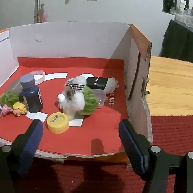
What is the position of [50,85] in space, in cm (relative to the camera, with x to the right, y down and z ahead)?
(-9.1, -2.2, 25.5)

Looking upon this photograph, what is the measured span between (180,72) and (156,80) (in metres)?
0.11

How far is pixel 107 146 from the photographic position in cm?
15.5

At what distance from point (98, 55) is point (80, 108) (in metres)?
0.15

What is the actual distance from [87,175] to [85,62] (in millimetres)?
224

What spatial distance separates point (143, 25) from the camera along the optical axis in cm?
107.8

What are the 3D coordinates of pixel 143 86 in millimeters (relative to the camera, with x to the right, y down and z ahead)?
(59, -11, 162)

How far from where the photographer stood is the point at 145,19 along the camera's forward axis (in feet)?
3.41

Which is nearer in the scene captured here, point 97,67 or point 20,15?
point 97,67

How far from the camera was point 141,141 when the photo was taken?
84mm

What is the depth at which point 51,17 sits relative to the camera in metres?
1.08

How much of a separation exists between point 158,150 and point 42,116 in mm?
169

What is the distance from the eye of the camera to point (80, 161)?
0.15 m

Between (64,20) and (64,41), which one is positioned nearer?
(64,41)

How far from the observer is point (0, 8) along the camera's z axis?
96.7 centimetres

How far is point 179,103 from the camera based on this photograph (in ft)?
0.77

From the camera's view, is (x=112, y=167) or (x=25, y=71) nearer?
(x=112, y=167)
